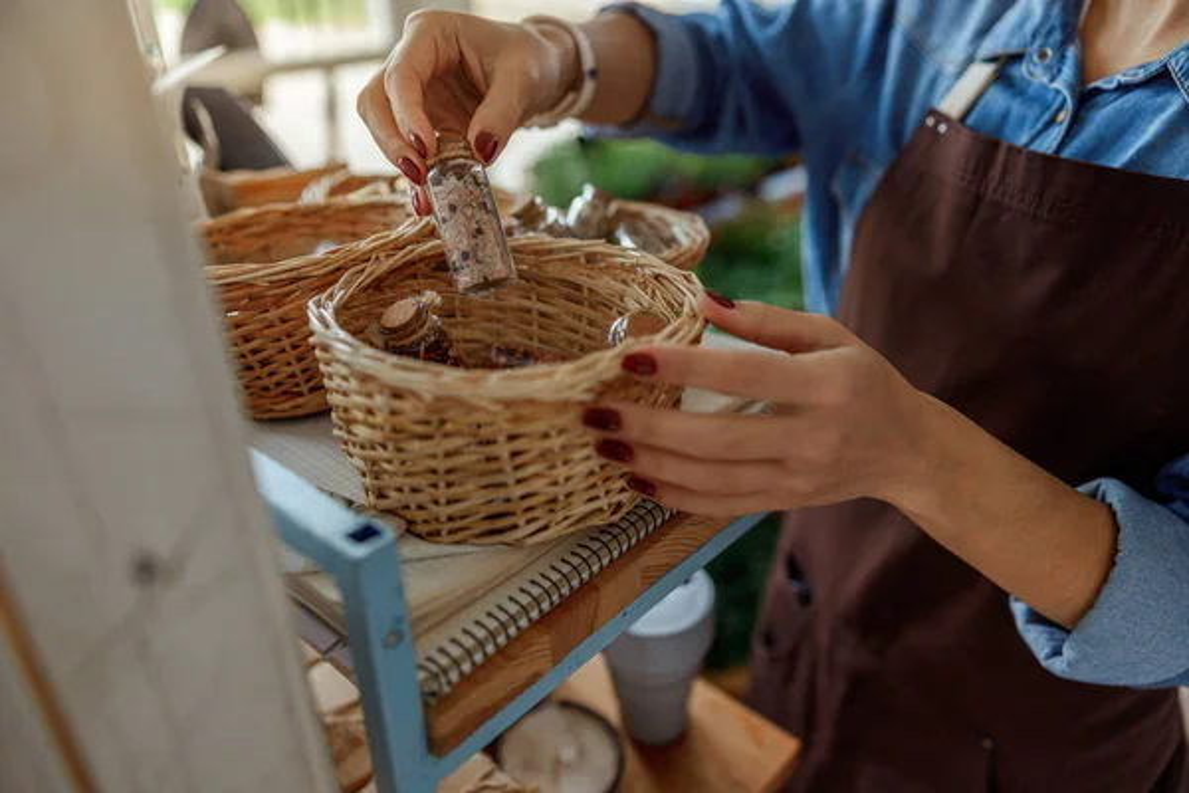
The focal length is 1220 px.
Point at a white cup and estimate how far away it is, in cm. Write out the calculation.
Position in the image: (662, 663)
Opposite edges: (635, 740), (698, 571)
Span in pixels = sqrt((698 - 635)**2 + (740 - 571)**2) = 180 px
Actual span ~ 13.0 cm
Distance = focal length * actual span / span in pixels = 1220 * 13.0 / 180 = 88.1 cm
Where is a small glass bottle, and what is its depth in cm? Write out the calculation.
Position in the image: (468, 219)
Opposite edges: (444, 133), (488, 292)
Span in pixels = sqrt((488 - 444)**2 + (292 - 133)**2) = 165 px
Actual span ~ 7.7 cm
Distance = focal length * actual span / span in pixels = 1220 * 7.7 / 165 = 56.9 cm
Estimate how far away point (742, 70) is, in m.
0.843
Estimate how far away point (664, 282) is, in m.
0.568
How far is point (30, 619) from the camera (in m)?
0.328
